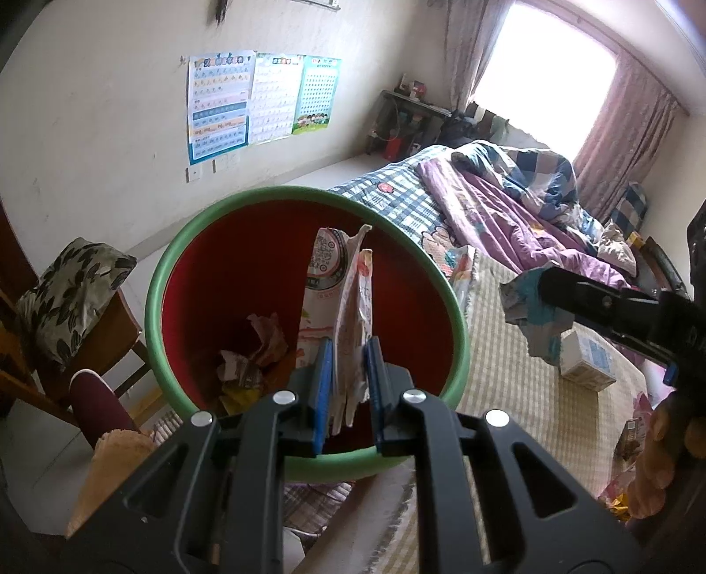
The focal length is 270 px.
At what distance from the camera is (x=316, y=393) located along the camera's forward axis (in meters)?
0.080

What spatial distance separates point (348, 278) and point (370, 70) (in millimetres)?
2476

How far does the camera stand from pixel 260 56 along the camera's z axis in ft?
3.371

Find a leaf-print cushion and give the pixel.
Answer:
[71, 292]

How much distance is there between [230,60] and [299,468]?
4.974 feet

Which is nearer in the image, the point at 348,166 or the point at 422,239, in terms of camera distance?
the point at 422,239

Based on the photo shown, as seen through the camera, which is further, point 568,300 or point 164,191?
point 164,191

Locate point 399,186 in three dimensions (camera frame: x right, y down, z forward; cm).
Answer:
(22.1, -42.1, 119.9)

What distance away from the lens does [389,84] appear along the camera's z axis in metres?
2.202

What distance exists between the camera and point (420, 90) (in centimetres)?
231.8

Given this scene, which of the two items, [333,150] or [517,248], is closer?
[517,248]

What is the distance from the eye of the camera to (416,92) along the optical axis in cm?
233.2

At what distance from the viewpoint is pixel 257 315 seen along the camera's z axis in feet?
1.071

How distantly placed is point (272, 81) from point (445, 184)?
1139 mm

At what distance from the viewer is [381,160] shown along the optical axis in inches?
102.22

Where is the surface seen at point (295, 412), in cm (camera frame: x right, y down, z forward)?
(-1.7, 4.1, 7.3)

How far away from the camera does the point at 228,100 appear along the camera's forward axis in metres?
1.080

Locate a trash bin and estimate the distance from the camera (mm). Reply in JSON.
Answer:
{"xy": [152, 305], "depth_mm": 139}

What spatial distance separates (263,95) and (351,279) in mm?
1600
